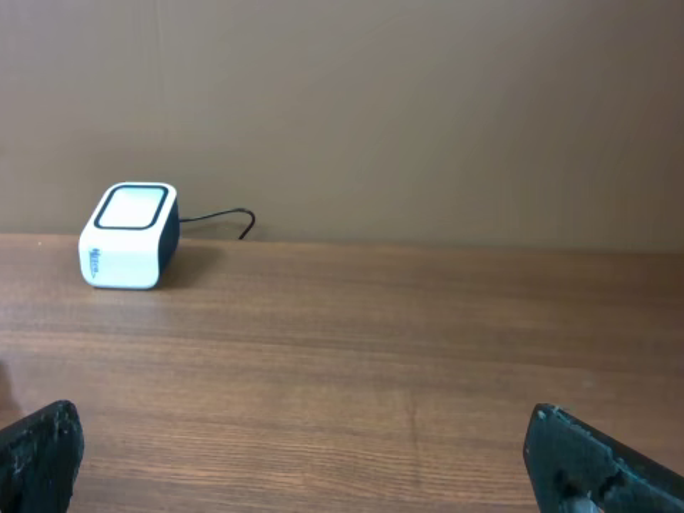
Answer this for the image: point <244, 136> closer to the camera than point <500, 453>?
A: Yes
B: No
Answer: B
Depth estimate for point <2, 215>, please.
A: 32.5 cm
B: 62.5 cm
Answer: B
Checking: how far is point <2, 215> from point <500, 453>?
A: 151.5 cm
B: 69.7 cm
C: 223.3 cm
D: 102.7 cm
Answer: B
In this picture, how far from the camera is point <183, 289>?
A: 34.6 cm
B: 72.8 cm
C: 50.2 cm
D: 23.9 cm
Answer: C
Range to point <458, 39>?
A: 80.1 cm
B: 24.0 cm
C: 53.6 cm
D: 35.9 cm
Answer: C
